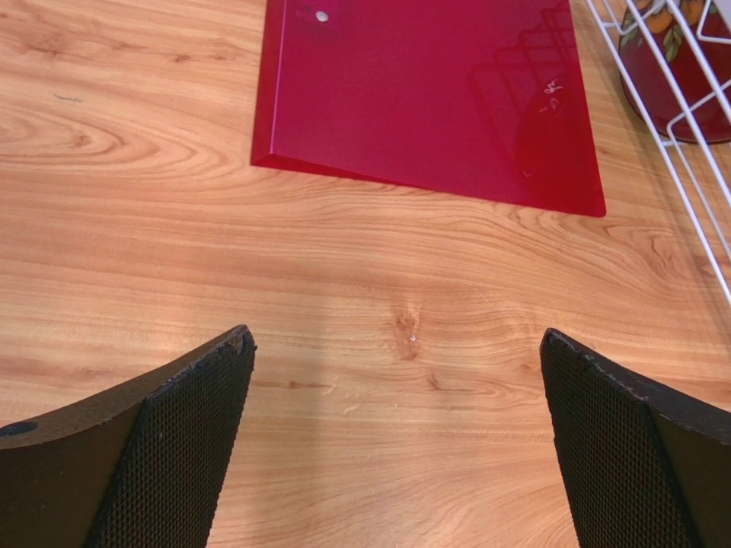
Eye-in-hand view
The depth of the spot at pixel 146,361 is 24.1 centimetres.
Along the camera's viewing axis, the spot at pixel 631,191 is 35.9 centimetres out.
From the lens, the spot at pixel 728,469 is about 6.1 centimetres away.
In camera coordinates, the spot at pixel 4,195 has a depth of 25.1 centimetres.
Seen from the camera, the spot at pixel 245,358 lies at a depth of 14.3 centimetres.
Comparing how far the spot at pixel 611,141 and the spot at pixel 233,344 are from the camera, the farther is the spot at pixel 611,141.
